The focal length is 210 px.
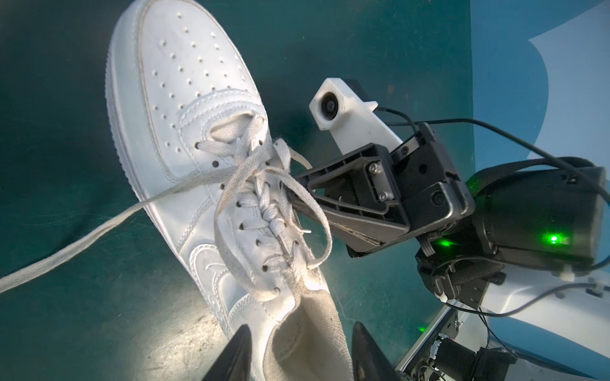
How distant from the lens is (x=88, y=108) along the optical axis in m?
0.143

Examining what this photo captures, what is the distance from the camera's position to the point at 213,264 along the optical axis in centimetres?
13.4

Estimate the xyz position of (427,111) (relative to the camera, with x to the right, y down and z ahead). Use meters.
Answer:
(0.220, -0.153, 0.371)

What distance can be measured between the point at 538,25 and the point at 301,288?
614 millimetres

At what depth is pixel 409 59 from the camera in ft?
1.083

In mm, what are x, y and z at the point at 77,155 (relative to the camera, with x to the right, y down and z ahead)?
(-150, -32, 142)

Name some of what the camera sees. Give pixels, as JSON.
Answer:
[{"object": "collar", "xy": [307, 317]}]

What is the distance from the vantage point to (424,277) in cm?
22.4

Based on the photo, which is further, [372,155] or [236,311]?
[372,155]

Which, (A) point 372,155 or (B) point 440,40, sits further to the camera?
(B) point 440,40

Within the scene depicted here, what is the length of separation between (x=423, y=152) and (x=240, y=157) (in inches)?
4.66

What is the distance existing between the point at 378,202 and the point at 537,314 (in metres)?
0.172

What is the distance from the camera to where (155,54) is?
0.123 metres

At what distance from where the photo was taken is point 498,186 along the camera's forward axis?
0.160 m

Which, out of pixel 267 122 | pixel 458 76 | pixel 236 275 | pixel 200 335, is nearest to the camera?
pixel 236 275

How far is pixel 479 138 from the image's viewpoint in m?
0.489

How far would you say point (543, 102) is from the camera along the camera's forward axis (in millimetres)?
415

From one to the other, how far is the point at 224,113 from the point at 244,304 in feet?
0.357
